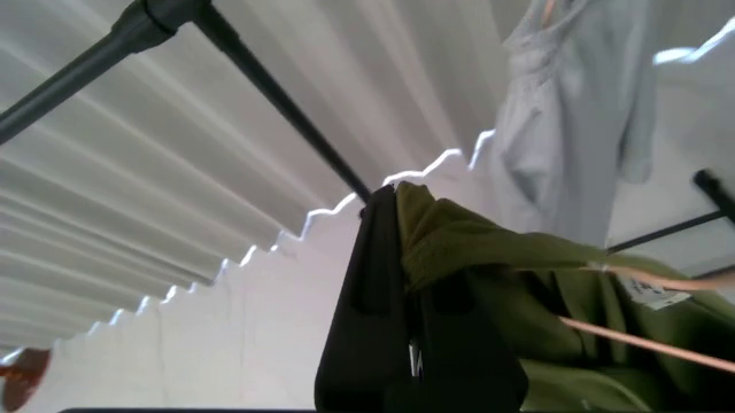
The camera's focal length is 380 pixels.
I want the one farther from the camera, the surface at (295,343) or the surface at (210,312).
the surface at (210,312)

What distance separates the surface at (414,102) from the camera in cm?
119 cm

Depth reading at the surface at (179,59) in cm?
95 cm

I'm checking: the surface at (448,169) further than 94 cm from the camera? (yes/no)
yes

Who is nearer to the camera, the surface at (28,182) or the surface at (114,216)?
the surface at (28,182)

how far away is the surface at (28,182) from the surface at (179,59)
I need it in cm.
69 cm

